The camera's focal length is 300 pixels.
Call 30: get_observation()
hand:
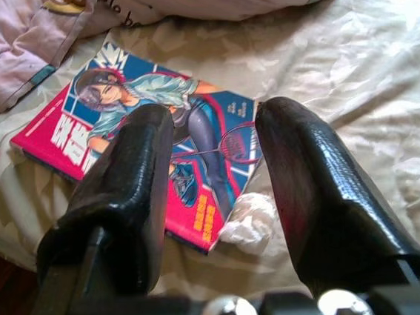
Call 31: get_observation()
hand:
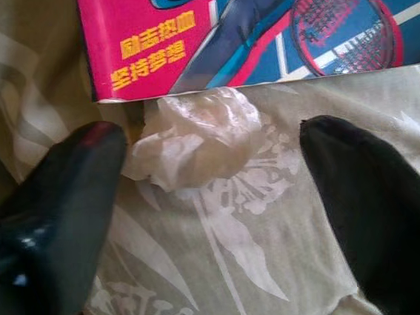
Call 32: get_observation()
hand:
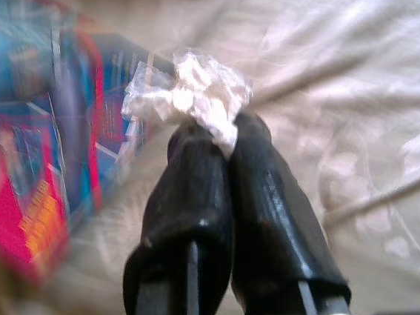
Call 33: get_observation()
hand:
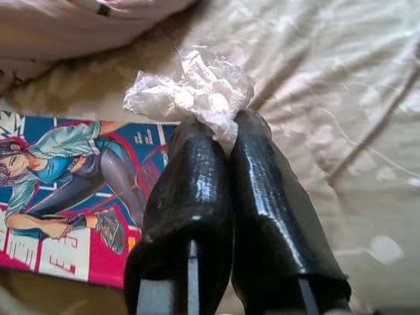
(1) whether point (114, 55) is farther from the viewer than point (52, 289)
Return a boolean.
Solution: True
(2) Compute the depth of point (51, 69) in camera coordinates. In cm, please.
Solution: Close to 36.0 cm.
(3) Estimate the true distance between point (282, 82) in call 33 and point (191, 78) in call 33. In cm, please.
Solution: Just about 24.5 cm.
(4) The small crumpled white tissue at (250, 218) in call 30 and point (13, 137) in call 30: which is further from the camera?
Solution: That's point (13, 137) in call 30.
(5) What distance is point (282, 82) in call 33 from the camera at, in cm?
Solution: 31.6 cm.
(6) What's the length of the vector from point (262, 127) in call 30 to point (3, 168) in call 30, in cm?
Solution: approx 25.9 cm
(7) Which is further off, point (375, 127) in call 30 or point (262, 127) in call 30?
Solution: point (375, 127) in call 30
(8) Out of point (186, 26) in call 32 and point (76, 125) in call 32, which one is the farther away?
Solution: My answer is point (186, 26) in call 32.
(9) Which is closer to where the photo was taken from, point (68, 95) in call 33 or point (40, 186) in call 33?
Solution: Point (40, 186) in call 33 is nearer the lens.
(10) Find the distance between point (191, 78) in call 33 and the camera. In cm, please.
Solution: Looks like 9.1 cm.
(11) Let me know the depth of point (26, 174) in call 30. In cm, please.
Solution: 26.7 cm from the camera.
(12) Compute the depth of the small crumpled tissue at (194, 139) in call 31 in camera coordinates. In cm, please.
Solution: 10.5 cm or so.
